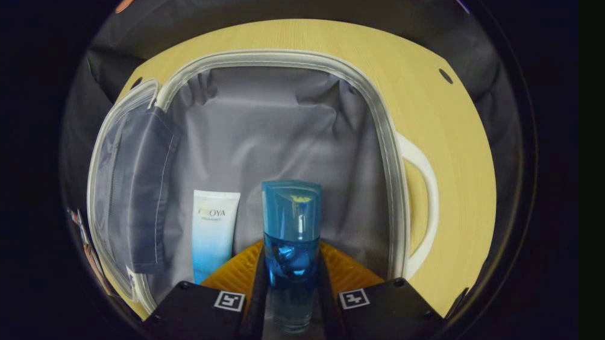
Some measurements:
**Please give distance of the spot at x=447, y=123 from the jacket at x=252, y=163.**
I don't see the jacket anywhere in the frame.

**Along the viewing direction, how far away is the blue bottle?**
About 10.9 cm from the camera.

